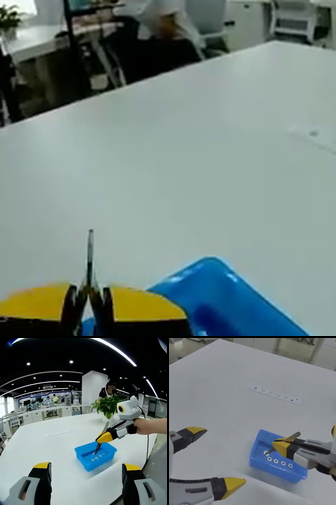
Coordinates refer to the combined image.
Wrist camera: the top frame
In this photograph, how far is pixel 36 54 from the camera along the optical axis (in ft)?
5.993

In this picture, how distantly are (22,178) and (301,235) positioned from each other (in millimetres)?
380

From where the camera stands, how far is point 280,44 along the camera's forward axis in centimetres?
103.2

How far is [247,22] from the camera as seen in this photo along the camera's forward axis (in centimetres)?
286.4

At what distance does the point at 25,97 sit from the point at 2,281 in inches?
97.57

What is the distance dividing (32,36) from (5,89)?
178.5 centimetres

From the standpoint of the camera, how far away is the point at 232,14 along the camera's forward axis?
2977 millimetres

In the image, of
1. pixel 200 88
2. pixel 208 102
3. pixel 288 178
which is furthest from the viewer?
pixel 200 88

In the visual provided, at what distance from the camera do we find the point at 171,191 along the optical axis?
0.407 meters

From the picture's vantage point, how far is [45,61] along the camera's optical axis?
8.122 ft

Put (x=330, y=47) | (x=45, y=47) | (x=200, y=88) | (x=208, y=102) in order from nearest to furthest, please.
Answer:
(x=208, y=102)
(x=200, y=88)
(x=45, y=47)
(x=330, y=47)

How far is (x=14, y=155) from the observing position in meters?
0.522

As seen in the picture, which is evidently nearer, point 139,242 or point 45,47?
point 139,242

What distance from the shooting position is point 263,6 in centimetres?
264.7

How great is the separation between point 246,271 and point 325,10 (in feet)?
8.915

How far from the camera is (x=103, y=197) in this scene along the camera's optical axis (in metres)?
0.407

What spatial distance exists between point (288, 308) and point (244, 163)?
232 millimetres

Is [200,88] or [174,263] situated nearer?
[174,263]

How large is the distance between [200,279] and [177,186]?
0.188 meters

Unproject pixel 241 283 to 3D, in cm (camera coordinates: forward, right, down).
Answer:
(21.6, 5.3, 7.9)

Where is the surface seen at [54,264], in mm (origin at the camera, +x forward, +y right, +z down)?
(310, -110, 101)

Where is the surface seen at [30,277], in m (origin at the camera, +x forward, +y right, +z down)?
(0.295, -0.129, 0.112)
